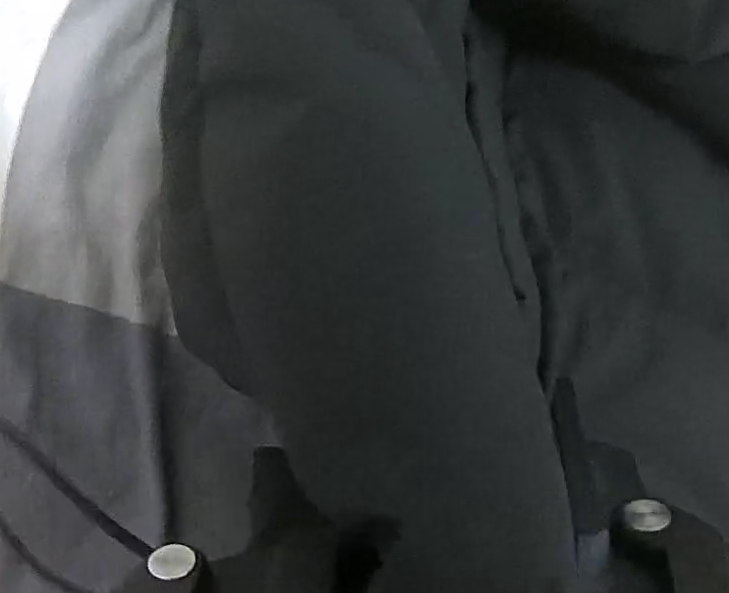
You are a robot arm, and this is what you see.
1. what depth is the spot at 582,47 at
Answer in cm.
17.8 centimeters.
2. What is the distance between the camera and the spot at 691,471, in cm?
Estimated at 17.8 centimeters.
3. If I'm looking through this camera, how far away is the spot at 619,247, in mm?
Estimated at 186 millimeters.
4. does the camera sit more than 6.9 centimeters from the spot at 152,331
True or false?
true
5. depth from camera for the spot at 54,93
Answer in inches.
I'd say 6.4 inches.
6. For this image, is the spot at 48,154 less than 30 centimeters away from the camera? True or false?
true
